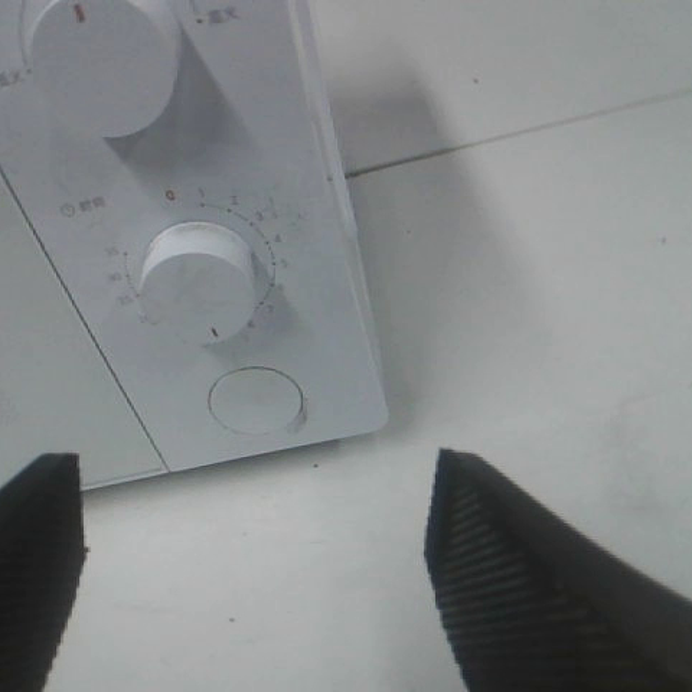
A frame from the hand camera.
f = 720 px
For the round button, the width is 36 mm.
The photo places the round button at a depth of 276 mm.
